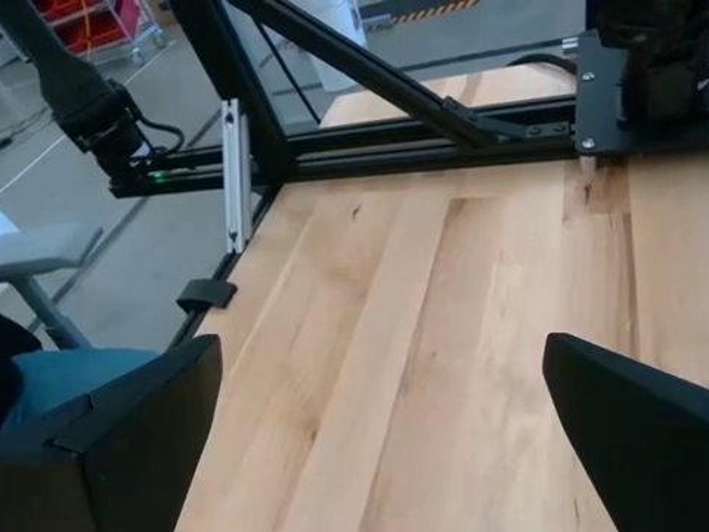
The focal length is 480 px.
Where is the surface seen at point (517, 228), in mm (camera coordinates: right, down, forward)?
(127, -29, 376)

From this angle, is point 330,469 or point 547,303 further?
point 547,303

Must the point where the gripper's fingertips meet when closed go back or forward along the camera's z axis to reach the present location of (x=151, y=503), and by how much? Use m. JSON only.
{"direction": "back", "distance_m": 0.034}

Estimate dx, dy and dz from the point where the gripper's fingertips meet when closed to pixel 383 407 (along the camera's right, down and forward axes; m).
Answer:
(0.010, 0.072, 0.198)

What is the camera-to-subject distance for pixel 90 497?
6.0cm

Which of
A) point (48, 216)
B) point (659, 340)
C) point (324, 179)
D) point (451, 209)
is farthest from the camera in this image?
point (48, 216)

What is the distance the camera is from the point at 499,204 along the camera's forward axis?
1.315 ft

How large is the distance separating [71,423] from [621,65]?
50.9cm

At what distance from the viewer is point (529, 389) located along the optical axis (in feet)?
0.933

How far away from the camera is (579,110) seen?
41.1 cm

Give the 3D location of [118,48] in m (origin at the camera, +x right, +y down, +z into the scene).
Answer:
(-1.979, -1.831, 3.954)

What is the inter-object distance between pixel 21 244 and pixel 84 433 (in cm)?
93.1

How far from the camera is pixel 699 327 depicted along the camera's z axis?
0.905ft

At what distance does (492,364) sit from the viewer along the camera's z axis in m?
0.303

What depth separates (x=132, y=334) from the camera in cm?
171.6

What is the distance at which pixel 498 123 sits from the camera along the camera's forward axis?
423mm

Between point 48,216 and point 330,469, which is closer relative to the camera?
point 330,469

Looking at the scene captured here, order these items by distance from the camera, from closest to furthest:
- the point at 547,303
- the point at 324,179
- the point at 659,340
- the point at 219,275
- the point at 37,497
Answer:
1. the point at 37,497
2. the point at 659,340
3. the point at 547,303
4. the point at 219,275
5. the point at 324,179

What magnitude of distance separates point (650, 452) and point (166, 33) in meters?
4.923

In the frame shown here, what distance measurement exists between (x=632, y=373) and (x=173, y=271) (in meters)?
1.984

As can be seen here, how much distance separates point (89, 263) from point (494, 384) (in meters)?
2.289

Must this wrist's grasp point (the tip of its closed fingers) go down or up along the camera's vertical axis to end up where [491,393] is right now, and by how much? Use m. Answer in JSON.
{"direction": "down", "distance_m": 0.058}

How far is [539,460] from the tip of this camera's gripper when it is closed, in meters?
0.192

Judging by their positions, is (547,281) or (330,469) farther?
(547,281)

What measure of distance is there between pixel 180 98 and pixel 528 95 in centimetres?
319.3

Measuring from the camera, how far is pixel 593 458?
9.0cm

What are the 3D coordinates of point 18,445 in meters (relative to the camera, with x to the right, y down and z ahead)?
(-0.042, 0.022, 0.058)
